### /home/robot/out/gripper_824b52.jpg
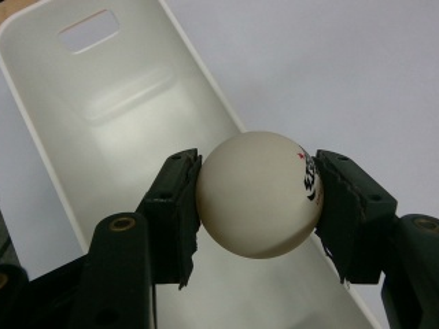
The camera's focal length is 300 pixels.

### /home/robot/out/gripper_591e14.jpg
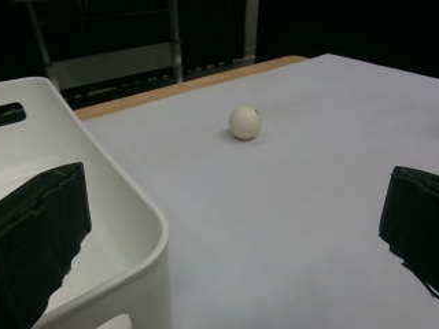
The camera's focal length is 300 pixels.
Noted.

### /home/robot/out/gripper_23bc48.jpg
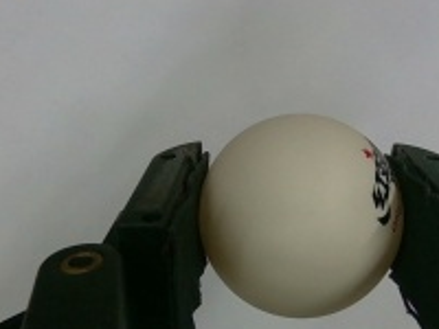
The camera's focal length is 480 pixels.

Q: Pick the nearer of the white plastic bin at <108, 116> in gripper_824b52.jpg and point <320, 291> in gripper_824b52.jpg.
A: point <320, 291> in gripper_824b52.jpg
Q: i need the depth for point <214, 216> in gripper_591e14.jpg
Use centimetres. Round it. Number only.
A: 27
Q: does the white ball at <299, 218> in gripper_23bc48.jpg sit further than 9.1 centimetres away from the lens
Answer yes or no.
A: no
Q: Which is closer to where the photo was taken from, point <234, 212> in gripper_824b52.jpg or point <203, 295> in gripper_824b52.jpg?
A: point <234, 212> in gripper_824b52.jpg
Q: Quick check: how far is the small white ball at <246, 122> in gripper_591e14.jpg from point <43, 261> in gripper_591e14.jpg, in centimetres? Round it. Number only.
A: 31
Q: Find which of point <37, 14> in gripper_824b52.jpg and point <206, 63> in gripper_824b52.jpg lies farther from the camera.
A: point <206, 63> in gripper_824b52.jpg
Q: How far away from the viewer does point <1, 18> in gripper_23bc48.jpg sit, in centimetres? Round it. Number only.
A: 27
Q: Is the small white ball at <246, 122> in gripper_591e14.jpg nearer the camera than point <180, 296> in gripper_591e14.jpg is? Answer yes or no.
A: no
